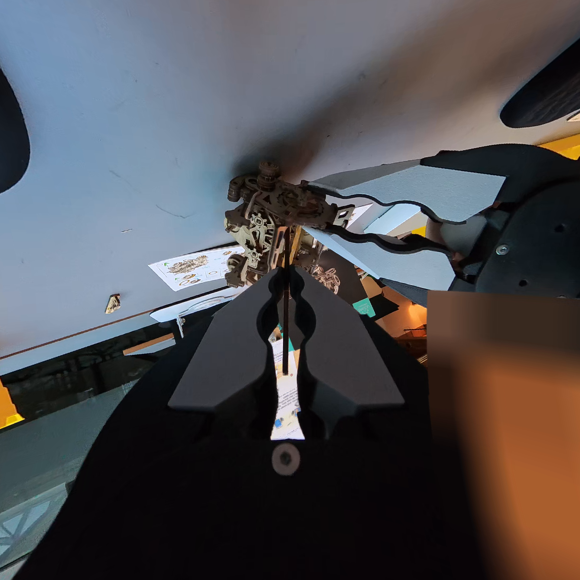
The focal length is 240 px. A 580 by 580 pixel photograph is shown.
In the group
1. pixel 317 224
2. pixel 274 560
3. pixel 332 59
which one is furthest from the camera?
pixel 317 224

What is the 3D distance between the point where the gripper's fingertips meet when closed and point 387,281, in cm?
6.7

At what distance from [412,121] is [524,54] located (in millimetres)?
75

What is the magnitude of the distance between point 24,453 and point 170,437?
5.254 m

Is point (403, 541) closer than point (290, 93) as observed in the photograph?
Yes

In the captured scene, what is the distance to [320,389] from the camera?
6.9 cm

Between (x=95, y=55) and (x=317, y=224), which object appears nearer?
(x=95, y=55)

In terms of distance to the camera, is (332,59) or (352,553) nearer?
(352,553)

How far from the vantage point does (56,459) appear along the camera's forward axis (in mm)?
3339

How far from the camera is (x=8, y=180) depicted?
94 mm

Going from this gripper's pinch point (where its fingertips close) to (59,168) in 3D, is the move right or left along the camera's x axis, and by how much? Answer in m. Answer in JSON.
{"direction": "left", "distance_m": 0.109}

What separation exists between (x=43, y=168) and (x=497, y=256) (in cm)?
23.4

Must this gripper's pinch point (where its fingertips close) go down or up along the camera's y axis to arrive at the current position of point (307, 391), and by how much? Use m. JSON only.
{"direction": "down", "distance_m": 0.043}

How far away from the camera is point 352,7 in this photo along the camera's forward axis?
0.099m

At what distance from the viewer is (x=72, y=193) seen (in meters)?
0.134

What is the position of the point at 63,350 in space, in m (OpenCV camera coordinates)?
(-0.463, 0.125, 0.498)

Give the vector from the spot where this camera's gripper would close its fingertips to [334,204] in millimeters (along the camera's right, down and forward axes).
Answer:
(32, -46, 14)

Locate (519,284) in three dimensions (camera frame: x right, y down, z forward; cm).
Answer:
(13.0, -0.3, 13.7)

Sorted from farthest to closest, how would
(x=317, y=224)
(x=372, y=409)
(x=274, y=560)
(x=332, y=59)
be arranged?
(x=317, y=224), (x=332, y=59), (x=372, y=409), (x=274, y=560)

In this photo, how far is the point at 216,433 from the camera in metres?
0.058

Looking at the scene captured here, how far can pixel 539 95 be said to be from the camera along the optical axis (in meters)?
0.202

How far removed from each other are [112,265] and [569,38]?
15.57 inches

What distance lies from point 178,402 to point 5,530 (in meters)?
5.435

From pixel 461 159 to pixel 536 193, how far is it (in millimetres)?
38

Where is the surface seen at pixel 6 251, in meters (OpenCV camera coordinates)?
(-0.183, -0.025, 0.157)

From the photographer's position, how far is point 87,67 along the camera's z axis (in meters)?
0.085

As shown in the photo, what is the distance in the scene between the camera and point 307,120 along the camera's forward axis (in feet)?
0.490
